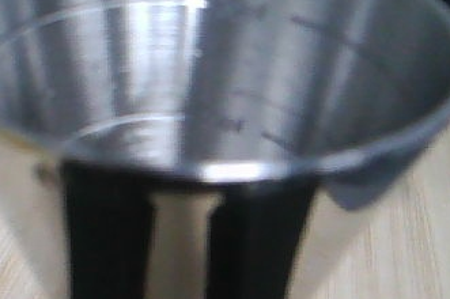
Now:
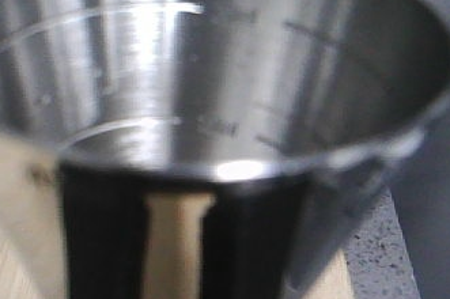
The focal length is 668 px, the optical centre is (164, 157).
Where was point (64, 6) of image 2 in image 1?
moved
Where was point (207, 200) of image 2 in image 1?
moved
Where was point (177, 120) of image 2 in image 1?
moved
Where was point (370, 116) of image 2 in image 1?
moved
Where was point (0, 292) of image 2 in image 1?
hidden
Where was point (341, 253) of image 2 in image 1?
out of view
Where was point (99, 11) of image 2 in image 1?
moved
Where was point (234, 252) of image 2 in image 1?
on the gripper
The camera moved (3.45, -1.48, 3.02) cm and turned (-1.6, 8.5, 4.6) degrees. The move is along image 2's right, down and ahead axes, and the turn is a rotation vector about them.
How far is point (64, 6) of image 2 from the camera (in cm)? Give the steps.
Same point in image 1: it moved, so can't triangulate
Estimated depth ≈ 9.8 cm
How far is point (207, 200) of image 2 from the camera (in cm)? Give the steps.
Same point in image 1: it moved, so can't triangulate
Estimated depth ≈ 5.2 cm
